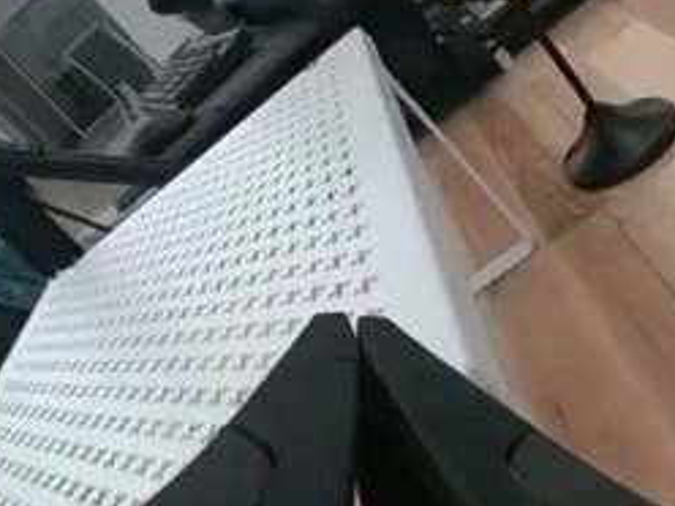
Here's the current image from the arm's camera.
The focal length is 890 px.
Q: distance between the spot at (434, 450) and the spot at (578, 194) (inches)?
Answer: 18.0
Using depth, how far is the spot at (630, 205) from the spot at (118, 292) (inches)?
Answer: 10.2
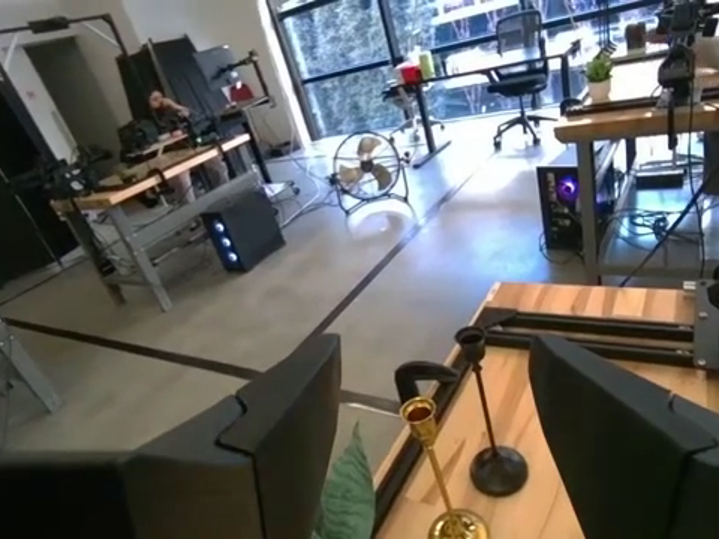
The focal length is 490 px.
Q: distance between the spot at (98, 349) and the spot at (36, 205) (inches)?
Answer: 100.6
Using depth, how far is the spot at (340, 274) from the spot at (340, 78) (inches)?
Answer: 128.7
